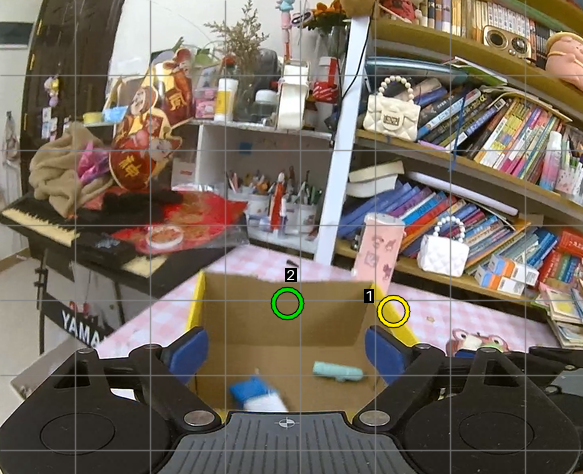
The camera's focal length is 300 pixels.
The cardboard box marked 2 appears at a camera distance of 39.0 cm.
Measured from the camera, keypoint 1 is 33.9 cm away.
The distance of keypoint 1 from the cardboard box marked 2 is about 13.9 cm.
